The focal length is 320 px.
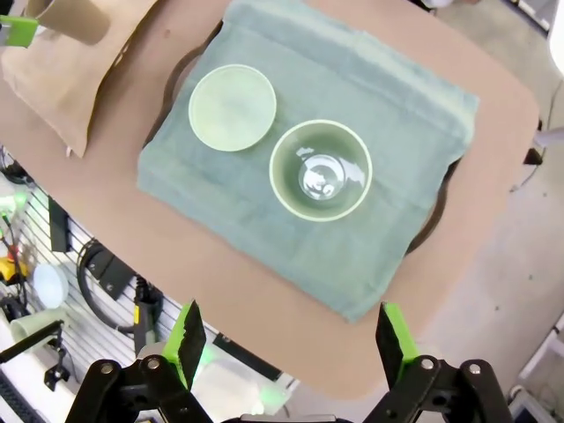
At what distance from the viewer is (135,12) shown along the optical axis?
0.414m

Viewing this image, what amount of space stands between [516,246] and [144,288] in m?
1.584

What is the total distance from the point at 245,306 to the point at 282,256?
0.099 metres

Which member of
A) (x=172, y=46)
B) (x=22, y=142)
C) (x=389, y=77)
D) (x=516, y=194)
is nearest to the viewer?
(x=389, y=77)

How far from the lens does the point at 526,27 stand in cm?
113.8

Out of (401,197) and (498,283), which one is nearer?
(401,197)

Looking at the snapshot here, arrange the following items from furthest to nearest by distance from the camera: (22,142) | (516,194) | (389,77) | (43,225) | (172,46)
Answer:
(516,194)
(43,225)
(22,142)
(172,46)
(389,77)

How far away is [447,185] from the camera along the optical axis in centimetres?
40.2

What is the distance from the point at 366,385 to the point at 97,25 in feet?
2.458

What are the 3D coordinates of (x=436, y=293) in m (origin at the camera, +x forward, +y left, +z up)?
(0.422, -0.219, -0.109)

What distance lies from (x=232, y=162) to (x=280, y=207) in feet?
0.299

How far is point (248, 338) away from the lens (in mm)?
461

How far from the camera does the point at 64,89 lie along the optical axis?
17.43 inches

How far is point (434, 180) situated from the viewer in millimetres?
394

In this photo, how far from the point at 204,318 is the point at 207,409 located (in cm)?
17.2

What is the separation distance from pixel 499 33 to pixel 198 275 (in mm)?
1747

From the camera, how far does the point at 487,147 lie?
39.2 centimetres

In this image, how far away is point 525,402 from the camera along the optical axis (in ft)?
3.725

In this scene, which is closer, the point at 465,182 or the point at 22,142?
the point at 465,182

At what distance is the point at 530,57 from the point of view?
115.9 centimetres

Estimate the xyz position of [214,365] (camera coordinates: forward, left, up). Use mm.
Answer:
(610, 149, -306)

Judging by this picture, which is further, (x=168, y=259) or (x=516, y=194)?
(x=516, y=194)

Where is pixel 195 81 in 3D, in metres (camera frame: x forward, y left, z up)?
(0.417, 0.130, 0.197)
